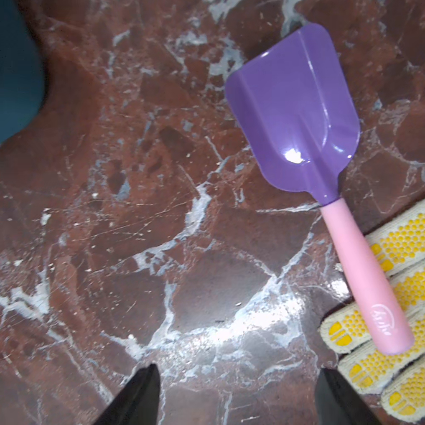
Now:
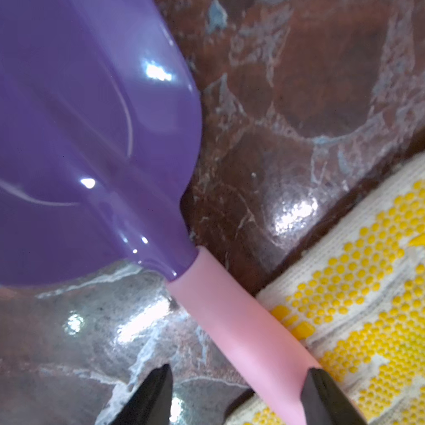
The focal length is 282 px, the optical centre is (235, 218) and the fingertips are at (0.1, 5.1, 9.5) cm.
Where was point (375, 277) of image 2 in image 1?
out of view
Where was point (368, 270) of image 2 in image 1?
out of view
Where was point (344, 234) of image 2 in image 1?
[419, 208]
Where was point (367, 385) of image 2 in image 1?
[422, 318]
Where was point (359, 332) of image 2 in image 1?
[420, 274]
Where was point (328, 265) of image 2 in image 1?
[407, 224]
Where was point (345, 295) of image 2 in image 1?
[414, 244]
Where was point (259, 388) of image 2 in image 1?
[357, 290]
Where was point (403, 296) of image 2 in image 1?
out of view
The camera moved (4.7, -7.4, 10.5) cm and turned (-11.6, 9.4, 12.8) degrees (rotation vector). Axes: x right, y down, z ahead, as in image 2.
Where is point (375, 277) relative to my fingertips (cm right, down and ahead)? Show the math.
Match in image 1: out of view, so can't triangulate
Depth ≈ 10.4 cm
Right of the camera ≈ 5.1 cm
Down from the camera ≈ 2.0 cm
Offset = (right, down, depth) − fingertips = (5.1, 2.0, 10.4) − (0.1, 5.1, 9.5) = (5.0, -3.1, 0.9) cm
Is that point where the fingertips would close? no
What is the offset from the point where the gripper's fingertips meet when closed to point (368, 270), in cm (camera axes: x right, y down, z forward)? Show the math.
Match in image 1: out of view, so can't triangulate
Depth ≈ 10.3 cm
Right of the camera = (x − centre x) × depth ÷ focal length = (368 − 235) × 10.3 ÷ 282 = 4.9 cm
Down from the camera = (y − centre y) × depth ÷ focal length = (270 − 218) × 10.3 ÷ 282 = 1.9 cm
Offset = (right, down, depth) − fingertips = (4.9, 1.9, 10.3) − (0.1, 5.1, 9.5) = (4.8, -3.2, 0.8) cm
Is that point where the fingertips would close? no
